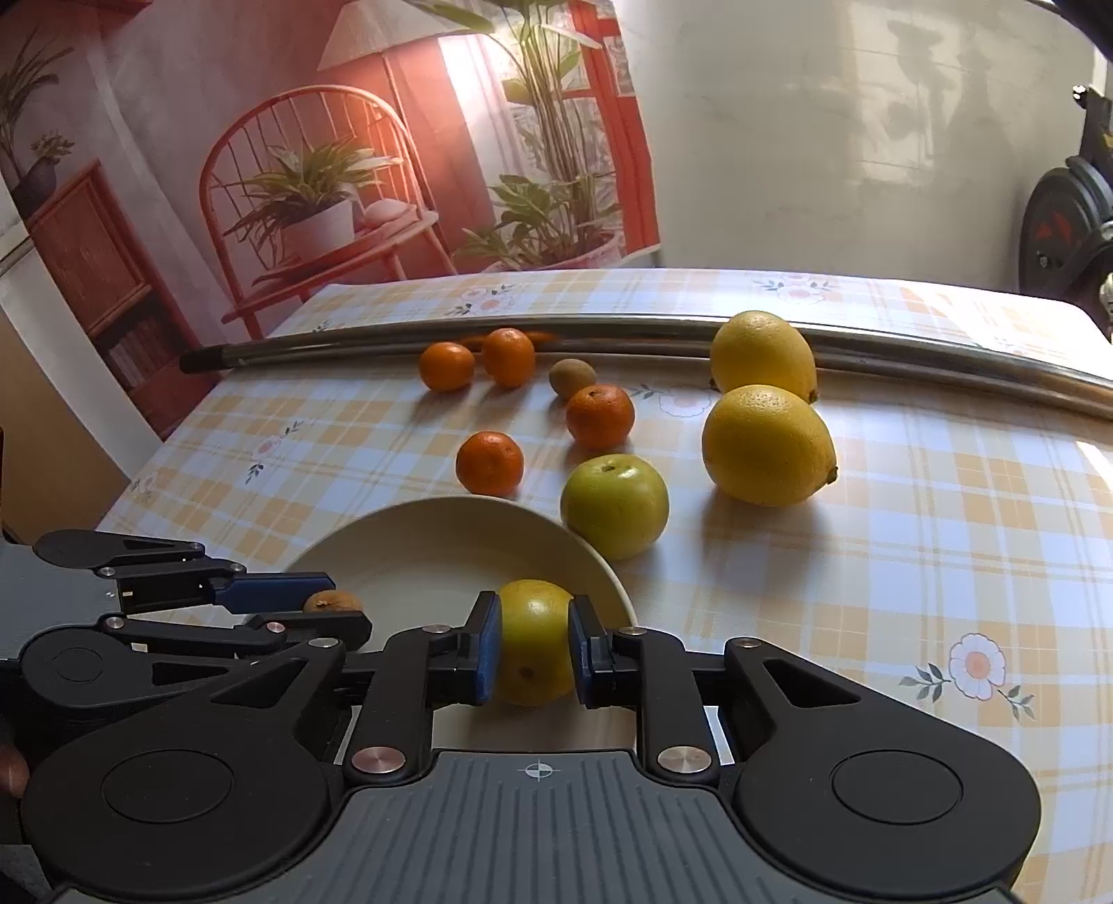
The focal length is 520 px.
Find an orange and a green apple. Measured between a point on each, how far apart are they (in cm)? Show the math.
Orange: at (488, 459), depth: about 26.7 cm
Green apple: at (616, 497), depth: about 21.4 cm
Gap across the image: about 6.0 cm
Depth gap = 26.7 - 21.4 = 5.3 cm
Straight-line distance = sqrt(gap across the image^2 + depth gap^2) = sqrt(6.0^2 + 5.3^2) = 8.0 cm
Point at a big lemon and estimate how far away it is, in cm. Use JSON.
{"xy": [535, 660], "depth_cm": 14.6}
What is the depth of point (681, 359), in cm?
32.6
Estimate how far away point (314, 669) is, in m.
0.079
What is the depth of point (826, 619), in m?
0.187
